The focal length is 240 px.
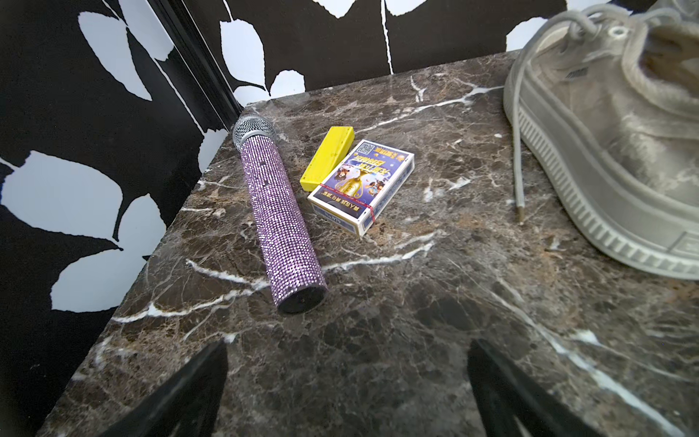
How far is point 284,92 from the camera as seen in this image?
0.428m

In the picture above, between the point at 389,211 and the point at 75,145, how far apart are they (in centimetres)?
31.8

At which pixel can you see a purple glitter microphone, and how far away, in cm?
(279, 211), 19.6 cm

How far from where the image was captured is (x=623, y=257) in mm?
140

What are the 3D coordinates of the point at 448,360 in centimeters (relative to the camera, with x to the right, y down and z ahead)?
(6.0, 7.9, 14.0)

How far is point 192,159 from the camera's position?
0.381 m

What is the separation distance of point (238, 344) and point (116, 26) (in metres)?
0.370

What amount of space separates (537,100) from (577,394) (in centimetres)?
19.3

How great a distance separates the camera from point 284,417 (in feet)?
0.467

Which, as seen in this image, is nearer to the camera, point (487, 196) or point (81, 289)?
point (487, 196)

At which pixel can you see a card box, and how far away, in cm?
(361, 185), 21.7 cm

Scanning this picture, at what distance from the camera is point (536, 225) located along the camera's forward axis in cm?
17.5

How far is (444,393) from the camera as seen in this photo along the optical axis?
0.431ft

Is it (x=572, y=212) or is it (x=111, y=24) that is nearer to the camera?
(x=572, y=212)

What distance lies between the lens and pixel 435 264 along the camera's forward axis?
0.176 metres

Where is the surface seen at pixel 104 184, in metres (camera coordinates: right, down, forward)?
(-0.261, -0.027, 0.268)

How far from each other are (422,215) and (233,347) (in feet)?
0.561

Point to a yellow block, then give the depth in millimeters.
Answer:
[327, 158], 261 millimeters

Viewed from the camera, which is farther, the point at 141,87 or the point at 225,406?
the point at 141,87

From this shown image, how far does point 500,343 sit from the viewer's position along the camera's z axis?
5.46 inches

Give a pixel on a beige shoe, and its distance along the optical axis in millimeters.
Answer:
[623,151], 131 millimeters
